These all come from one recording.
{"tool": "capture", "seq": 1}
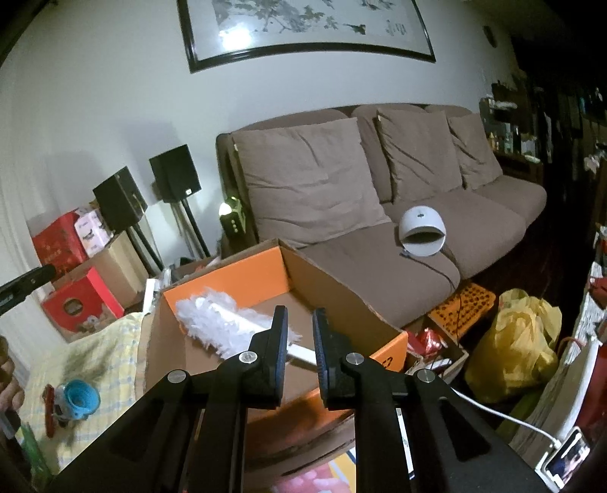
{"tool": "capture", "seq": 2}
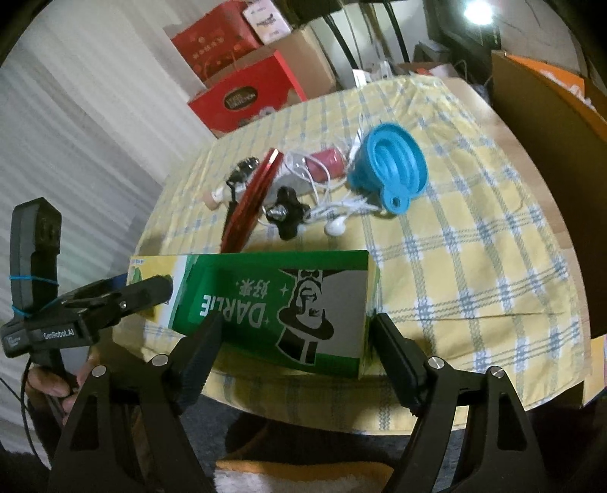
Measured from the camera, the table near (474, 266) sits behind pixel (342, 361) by 3.5cm.
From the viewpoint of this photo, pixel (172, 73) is 51.4cm away.
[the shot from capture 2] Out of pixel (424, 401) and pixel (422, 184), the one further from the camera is pixel (422, 184).
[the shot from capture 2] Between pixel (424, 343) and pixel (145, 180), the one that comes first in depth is pixel (424, 343).
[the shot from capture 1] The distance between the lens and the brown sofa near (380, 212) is 92.3cm.
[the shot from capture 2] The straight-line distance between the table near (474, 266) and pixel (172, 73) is 88.6cm.
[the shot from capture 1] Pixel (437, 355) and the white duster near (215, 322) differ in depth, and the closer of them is the white duster near (215, 322).
